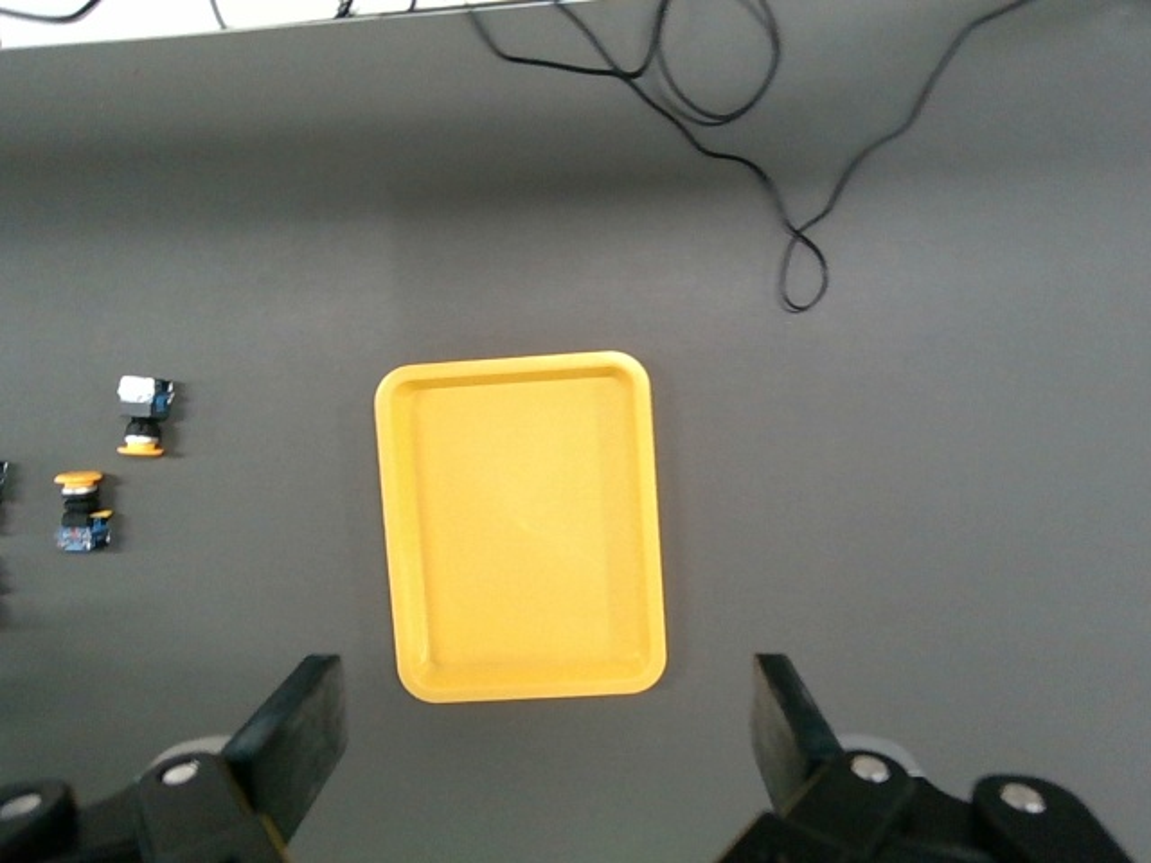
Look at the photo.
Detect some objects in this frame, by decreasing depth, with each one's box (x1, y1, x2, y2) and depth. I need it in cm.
- small toy robot: [54, 471, 113, 552], 70.6 cm
- yellow rectangular tray: [376, 352, 665, 703], 70.1 cm
- small toy robot: [117, 376, 174, 457], 69.6 cm

